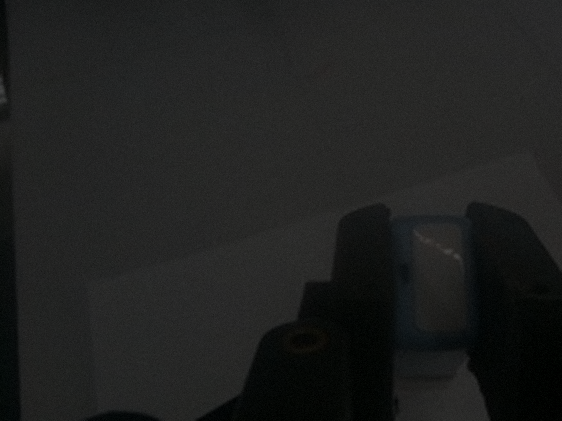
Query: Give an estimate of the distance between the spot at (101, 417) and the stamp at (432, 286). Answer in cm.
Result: 5.0cm.
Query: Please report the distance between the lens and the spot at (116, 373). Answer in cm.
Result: 16.5cm.
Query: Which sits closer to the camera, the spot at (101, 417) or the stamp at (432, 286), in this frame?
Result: The spot at (101, 417).
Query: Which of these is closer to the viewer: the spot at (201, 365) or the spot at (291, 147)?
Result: The spot at (201, 365).
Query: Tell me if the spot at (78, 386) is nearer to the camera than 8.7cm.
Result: Nope.
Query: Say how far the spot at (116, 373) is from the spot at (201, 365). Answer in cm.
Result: 2.4cm.
